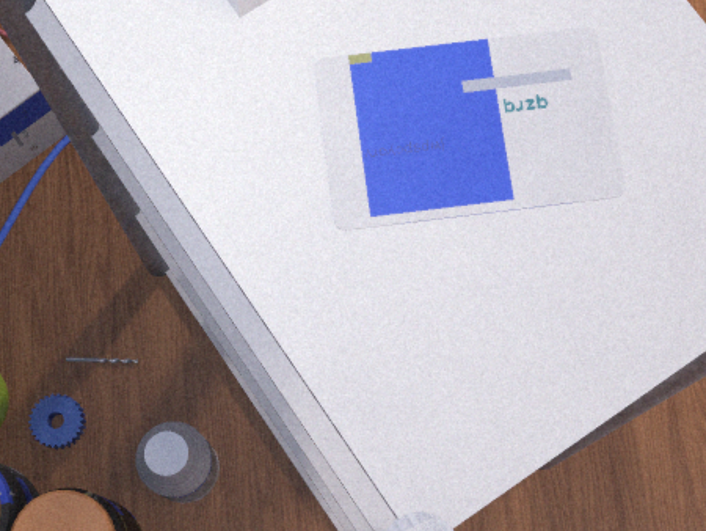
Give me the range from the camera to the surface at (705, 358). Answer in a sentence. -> Looking through the camera, the surface at (705, 358) is about 529 mm away.
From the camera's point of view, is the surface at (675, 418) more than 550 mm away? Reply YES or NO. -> YES
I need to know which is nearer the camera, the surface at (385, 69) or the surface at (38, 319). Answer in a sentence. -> In the comparison between the surface at (385, 69) and the surface at (38, 319), the closer to the camera is the surface at (385, 69).
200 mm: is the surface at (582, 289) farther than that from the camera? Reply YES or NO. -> YES
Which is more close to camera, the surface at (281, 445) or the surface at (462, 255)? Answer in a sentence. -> Looking at the surface at (281, 445) and the surface at (462, 255), what sits nearer the lens is the surface at (462, 255).
